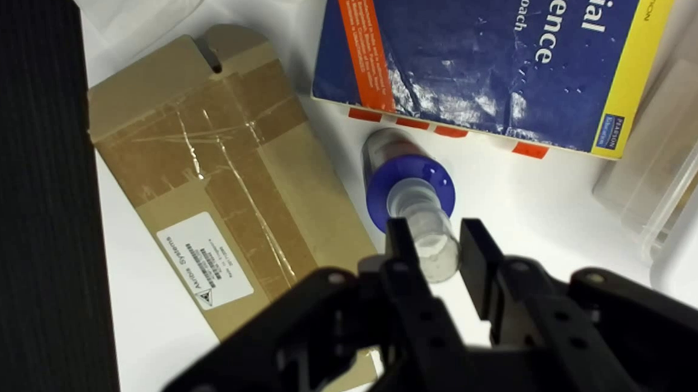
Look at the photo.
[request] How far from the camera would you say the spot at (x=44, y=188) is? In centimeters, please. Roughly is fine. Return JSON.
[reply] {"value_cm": 114}
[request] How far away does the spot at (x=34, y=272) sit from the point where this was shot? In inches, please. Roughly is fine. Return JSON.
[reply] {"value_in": 47}
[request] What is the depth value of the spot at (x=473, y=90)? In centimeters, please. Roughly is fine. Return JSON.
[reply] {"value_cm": 33}
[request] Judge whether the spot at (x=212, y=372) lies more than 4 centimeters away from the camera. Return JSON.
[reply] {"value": true}
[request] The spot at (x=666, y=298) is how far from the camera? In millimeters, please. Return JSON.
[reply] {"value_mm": 111}
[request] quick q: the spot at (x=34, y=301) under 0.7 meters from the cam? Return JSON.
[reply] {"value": false}
